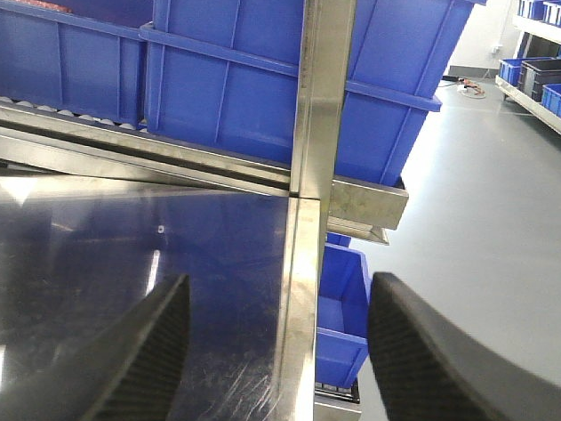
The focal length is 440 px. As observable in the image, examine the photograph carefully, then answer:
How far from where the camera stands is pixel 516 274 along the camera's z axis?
1692 millimetres

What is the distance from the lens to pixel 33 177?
2.173 ft

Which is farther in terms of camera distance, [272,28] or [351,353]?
[351,353]

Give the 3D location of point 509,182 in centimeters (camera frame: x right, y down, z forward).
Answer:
(124.2, -15.1, 239.5)

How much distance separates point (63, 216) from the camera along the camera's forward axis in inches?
22.77

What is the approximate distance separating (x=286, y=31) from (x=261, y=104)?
0.383ft

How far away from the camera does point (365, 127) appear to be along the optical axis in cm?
71.1

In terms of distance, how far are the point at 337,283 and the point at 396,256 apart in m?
0.45

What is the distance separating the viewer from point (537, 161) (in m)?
2.72

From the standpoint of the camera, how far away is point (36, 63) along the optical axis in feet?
2.42

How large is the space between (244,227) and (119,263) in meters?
0.16

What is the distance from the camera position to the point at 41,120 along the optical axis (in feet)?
2.27

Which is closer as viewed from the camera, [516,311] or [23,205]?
[23,205]

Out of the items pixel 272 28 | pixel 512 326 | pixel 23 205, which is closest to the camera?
pixel 23 205

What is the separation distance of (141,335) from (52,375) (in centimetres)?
1.7

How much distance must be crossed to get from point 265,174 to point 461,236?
1.43 m

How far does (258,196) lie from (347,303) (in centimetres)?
75.3

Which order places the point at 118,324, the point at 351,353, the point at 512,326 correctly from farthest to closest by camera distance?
the point at 512,326 > the point at 351,353 > the point at 118,324

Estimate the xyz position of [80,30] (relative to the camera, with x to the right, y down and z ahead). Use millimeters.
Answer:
(-321, -289, 698)

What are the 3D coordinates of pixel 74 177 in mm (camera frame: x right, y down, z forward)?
(-316, -51, 673)

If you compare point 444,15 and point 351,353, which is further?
point 351,353

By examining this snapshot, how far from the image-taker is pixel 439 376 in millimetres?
77

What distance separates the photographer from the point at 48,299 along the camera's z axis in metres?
0.45
